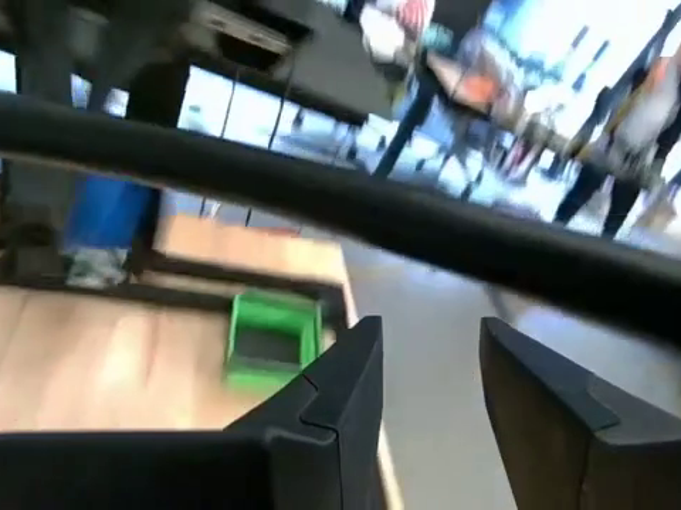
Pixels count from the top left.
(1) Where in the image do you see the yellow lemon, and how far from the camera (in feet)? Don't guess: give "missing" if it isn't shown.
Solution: missing
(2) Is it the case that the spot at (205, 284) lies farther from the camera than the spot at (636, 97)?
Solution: No.
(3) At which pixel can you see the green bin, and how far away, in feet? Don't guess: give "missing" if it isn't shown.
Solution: (271, 333), 2.0 feet
